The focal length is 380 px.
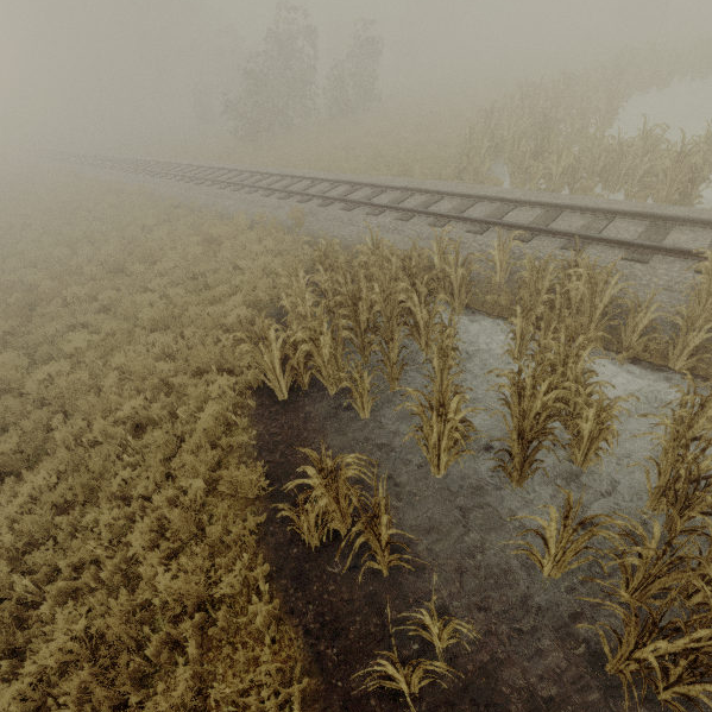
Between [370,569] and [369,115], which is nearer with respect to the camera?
[370,569]

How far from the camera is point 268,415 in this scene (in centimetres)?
726

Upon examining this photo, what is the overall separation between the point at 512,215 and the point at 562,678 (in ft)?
32.9

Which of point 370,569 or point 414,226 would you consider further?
point 414,226

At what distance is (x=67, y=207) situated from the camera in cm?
2197

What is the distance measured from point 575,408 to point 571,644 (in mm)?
2919

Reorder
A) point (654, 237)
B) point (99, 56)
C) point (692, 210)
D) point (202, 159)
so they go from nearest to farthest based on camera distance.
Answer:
point (654, 237), point (692, 210), point (202, 159), point (99, 56)

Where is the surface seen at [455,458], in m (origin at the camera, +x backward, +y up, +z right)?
(-5.46, -1.46, 1.42)

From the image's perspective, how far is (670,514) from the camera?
15.0ft

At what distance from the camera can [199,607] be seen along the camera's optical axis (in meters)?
4.86

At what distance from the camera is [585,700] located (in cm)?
374

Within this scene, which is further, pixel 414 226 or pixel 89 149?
pixel 89 149

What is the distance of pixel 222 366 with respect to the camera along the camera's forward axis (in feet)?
28.0

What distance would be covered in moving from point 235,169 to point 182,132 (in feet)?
82.1

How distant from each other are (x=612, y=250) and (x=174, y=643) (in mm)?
10456

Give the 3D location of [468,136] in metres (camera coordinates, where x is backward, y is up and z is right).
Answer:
(-15.59, 9.01, 4.62)

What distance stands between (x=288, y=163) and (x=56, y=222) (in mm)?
12446

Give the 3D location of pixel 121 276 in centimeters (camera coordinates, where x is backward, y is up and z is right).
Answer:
(-1295, 274, -804)

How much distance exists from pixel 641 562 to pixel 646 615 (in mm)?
1182

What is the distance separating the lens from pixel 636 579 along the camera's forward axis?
3842mm

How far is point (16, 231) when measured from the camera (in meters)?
19.8

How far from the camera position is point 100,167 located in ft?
97.7

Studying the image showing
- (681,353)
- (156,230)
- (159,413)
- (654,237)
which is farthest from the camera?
(156,230)
